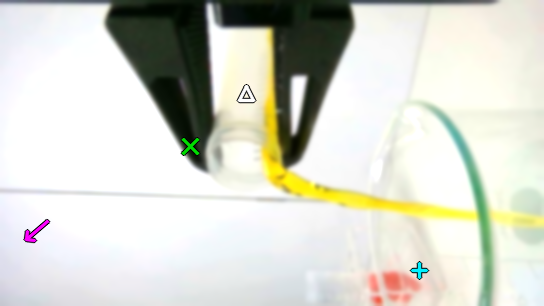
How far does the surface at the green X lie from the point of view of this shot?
Roughly 15.0 centimetres from the viewpoint.
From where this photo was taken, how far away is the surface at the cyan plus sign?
It's about 27.0 centimetres away.
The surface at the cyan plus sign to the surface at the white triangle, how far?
Roughly 24.6 centimetres.
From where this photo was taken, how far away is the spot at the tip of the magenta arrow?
I'd estimate 46.4 centimetres.
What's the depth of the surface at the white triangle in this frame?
Approximately 16.5 centimetres.
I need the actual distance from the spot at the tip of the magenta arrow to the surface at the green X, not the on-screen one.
Estimated: 50.8 centimetres.
